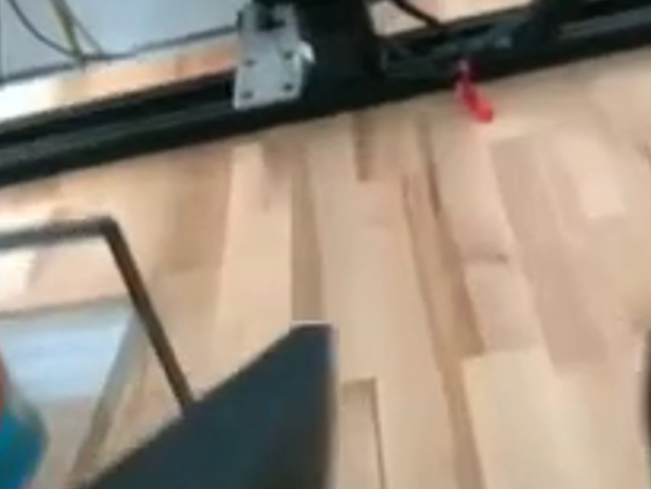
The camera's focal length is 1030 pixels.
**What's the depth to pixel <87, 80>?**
Around 88.9 centimetres.

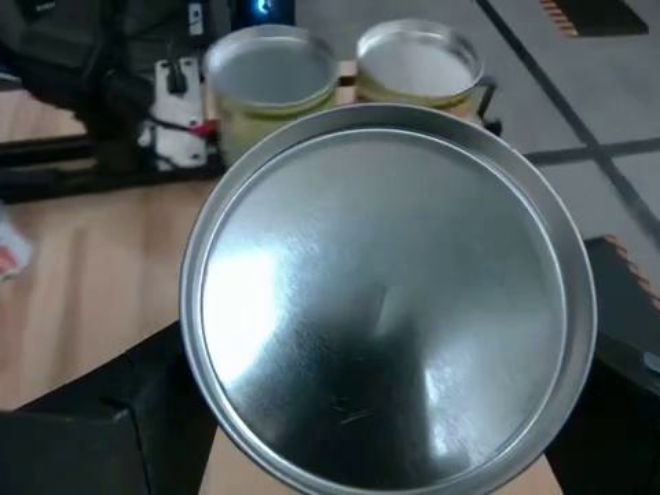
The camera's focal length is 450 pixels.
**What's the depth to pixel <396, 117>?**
Around 8.9 centimetres.

